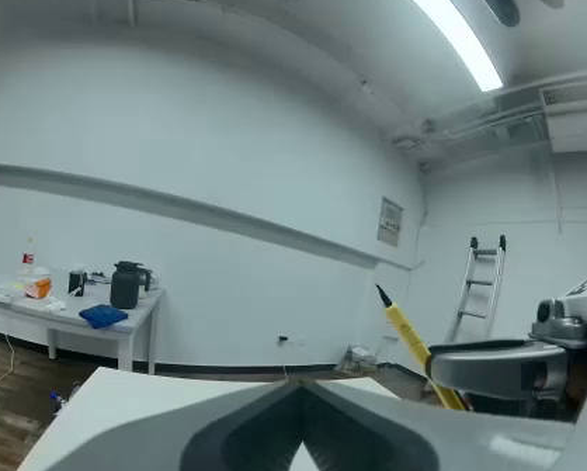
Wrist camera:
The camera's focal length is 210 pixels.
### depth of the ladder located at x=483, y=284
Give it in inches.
Around 68.2 in.

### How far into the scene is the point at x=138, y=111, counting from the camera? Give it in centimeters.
Around 139.7 cm.

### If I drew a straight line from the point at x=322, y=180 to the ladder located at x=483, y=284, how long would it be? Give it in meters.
Around 2.014 m.

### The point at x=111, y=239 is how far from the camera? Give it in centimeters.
Around 134.5 cm.

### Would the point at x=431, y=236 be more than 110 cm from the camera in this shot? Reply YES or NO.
YES.

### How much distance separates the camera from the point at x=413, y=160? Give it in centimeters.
Around 280.6 cm.

